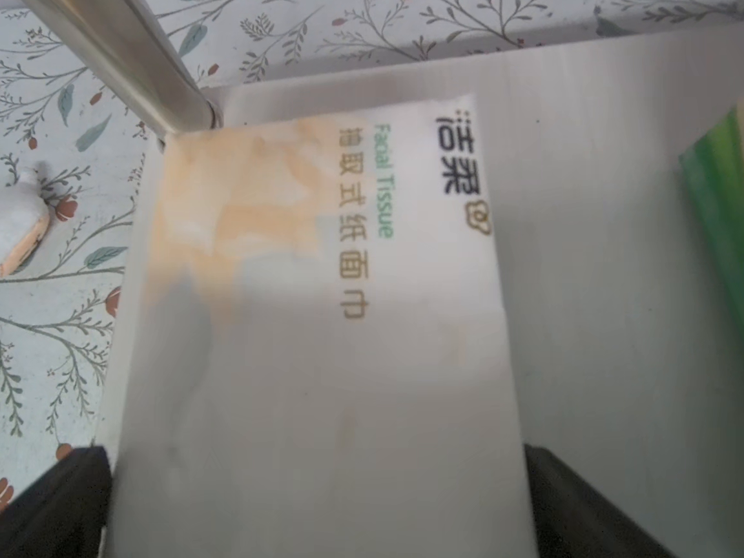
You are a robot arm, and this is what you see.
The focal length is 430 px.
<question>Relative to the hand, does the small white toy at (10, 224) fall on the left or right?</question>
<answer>left</answer>
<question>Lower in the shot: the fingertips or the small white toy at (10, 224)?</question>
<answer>the fingertips</answer>
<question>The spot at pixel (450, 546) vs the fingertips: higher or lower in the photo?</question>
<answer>lower</answer>
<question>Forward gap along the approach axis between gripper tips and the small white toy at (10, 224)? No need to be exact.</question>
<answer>16cm</answer>
